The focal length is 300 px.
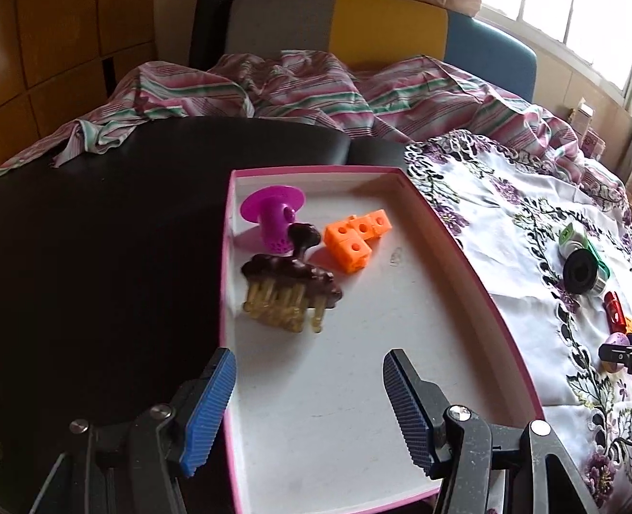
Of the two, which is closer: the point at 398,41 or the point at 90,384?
the point at 90,384

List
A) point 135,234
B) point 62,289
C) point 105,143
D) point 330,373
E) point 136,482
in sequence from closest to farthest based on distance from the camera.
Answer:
point 136,482
point 330,373
point 62,289
point 135,234
point 105,143

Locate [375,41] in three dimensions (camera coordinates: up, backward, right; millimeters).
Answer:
(699, -754, 196)

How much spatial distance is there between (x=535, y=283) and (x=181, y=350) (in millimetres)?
359

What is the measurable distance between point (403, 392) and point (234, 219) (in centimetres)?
22.5

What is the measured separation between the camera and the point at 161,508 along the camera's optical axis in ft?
0.118

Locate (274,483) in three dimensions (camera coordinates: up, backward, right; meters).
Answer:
(-0.123, -0.126, -0.022)

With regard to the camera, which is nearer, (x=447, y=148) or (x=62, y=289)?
(x=62, y=289)

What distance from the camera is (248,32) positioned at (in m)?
0.795

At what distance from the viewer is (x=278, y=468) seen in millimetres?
133

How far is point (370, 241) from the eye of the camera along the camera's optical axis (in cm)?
26.8

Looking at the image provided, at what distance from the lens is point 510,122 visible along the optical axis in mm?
517

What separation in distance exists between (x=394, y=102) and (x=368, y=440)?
0.707m

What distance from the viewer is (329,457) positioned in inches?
5.49

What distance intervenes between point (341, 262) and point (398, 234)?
7.8 centimetres

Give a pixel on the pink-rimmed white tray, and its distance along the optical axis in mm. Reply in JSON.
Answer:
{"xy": [359, 334], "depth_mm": 200}

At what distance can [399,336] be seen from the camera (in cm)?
20.1

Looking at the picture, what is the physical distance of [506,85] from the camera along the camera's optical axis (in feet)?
2.435

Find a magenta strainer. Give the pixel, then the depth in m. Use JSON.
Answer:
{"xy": [272, 213], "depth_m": 0.233}
